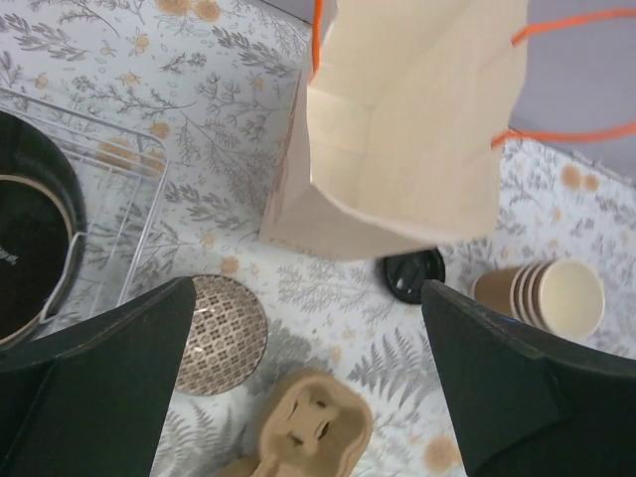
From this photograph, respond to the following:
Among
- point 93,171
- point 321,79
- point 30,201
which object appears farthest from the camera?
point 321,79

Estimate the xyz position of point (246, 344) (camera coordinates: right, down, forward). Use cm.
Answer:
(-6.5, 10.6, 40.3)

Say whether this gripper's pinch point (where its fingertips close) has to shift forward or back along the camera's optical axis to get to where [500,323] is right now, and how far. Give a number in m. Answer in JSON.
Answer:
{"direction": "back", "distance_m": 0.050}

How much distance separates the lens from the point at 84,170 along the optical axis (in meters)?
0.421

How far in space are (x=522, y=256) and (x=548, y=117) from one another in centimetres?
20.4

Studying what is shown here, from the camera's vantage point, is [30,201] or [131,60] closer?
[30,201]

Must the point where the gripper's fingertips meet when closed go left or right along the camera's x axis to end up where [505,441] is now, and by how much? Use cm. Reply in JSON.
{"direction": "right", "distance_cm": 4.5}

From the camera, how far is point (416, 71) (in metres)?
0.402

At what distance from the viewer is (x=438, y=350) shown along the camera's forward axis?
131mm

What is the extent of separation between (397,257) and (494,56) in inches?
10.98

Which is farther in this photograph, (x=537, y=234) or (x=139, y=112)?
(x=537, y=234)

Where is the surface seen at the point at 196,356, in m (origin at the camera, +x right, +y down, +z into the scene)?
(-0.114, 0.114, 0.389)

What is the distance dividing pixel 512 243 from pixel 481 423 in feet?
1.710

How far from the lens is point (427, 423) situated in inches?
19.54

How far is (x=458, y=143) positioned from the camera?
0.280 meters

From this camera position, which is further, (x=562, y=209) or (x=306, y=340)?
(x=562, y=209)

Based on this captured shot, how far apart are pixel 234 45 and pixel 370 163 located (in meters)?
0.223

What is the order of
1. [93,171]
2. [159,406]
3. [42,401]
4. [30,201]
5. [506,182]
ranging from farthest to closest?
[506,182], [93,171], [30,201], [159,406], [42,401]

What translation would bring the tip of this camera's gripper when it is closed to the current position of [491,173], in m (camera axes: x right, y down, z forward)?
(0.109, -0.059, 0.080)

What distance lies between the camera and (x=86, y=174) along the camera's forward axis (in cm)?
42.1

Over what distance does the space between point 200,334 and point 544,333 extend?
1.169 ft

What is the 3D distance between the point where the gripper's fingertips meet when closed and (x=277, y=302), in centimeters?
31.9

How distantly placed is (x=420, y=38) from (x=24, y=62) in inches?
16.48

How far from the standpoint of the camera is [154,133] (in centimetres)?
44.4

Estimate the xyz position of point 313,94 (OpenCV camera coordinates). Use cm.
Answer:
(0.4, -18.9, 50.0)

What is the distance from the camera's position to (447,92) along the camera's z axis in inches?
12.55

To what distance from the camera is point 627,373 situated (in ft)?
0.207
